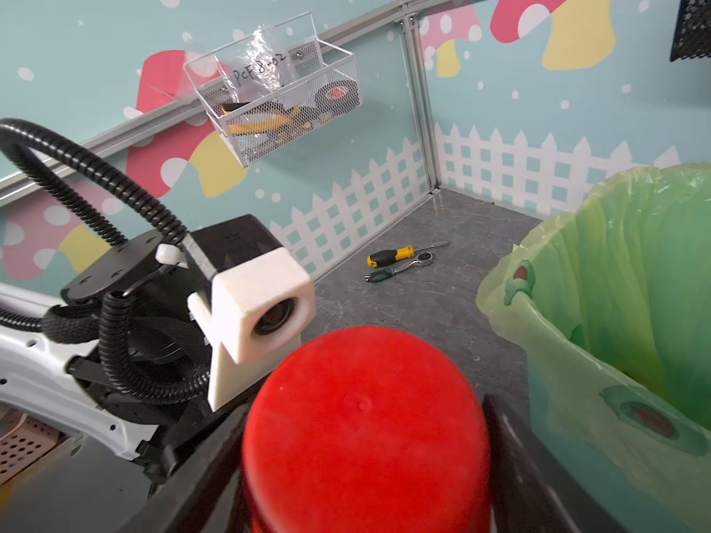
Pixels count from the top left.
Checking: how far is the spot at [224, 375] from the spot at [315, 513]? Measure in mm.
approx. 86 mm
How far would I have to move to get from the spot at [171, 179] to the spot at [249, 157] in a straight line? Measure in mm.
approx. 188 mm
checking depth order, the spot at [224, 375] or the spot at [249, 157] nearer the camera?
the spot at [224, 375]
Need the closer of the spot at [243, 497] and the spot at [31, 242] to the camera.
the spot at [243, 497]
